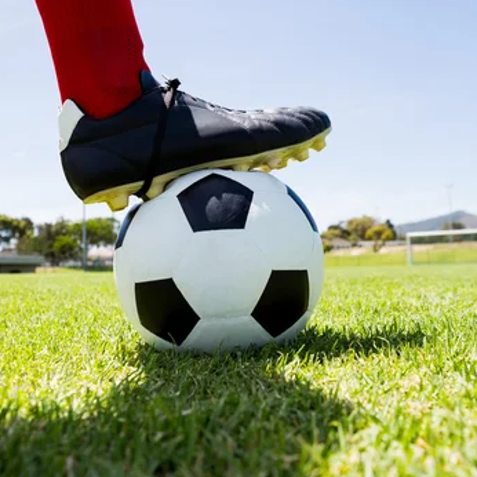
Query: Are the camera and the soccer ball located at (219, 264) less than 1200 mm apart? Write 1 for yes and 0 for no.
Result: 1
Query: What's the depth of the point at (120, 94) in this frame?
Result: 822 mm.
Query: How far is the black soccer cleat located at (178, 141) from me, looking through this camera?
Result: 797 mm.
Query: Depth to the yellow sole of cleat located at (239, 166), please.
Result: 833 mm.
